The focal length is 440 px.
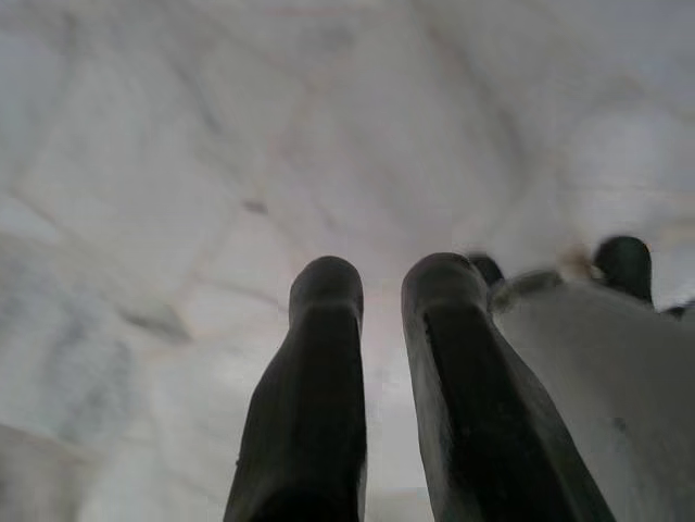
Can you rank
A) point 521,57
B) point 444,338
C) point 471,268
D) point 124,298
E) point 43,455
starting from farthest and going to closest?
point 43,455
point 124,298
point 521,57
point 471,268
point 444,338

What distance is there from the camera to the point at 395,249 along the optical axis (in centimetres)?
59.0

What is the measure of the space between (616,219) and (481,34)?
28.9 cm

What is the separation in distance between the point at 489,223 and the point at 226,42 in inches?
16.53

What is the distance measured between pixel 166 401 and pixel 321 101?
491mm

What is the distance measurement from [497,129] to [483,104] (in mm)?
36

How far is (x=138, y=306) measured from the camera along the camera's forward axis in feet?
2.098

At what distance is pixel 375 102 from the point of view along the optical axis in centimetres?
56.8

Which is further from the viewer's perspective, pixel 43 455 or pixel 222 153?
pixel 43 455

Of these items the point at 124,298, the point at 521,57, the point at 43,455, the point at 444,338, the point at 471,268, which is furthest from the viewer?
the point at 43,455

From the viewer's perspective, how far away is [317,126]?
0.579 meters

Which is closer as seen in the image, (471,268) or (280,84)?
(471,268)

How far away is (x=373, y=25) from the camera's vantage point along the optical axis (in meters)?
0.556

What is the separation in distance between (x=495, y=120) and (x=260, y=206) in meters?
0.328

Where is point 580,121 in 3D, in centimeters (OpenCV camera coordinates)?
(28.6, -17.4, 54.6)

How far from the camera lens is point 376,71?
1.846ft

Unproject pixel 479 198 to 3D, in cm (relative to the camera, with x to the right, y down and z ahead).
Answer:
(16.5, -8.0, 56.9)

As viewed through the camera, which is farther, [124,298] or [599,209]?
[124,298]

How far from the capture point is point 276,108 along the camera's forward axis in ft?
1.907

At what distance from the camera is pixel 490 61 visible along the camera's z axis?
0.548 meters

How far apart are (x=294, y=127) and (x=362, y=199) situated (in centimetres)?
13.0

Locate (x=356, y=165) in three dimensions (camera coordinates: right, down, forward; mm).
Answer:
(7, -124, 580)

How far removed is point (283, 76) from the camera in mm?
575
